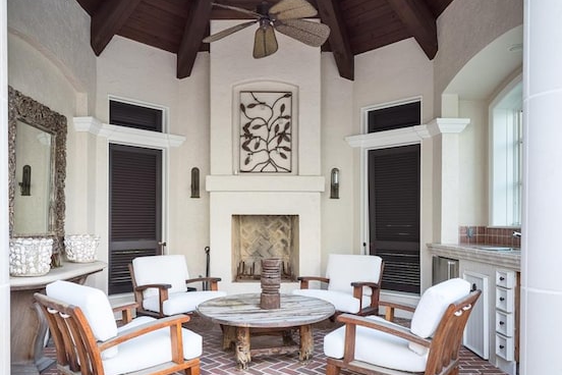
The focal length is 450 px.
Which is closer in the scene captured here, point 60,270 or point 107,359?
point 107,359

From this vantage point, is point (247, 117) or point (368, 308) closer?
point (368, 308)

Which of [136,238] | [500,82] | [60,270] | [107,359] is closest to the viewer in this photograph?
[107,359]

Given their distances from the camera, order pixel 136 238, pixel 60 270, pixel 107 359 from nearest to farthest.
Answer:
pixel 107 359, pixel 60 270, pixel 136 238

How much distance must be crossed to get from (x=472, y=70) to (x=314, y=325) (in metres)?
3.23

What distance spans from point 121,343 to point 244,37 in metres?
4.46

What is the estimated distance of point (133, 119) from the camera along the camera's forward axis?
597 cm

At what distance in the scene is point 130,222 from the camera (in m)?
5.88

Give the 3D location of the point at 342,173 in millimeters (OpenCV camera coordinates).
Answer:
(865, -192, 6335)

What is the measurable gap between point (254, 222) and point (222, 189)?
752 millimetres

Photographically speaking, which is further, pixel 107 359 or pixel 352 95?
pixel 352 95

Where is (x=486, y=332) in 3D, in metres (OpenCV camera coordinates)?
(1.80, 1.28, 3.97)

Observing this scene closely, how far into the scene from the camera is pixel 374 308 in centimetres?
461

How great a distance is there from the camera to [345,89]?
6391mm

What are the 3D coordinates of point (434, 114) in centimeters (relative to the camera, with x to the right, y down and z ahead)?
(186, -88, 550)

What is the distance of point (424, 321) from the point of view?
2790 mm

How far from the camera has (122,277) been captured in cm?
579

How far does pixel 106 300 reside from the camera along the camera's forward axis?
2.79m

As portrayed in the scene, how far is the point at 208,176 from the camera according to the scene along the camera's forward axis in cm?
588

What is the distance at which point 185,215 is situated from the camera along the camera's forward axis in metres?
6.28

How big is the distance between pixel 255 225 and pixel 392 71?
2.80 m

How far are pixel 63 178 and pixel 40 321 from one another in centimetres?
182

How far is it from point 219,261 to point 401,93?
3.23m
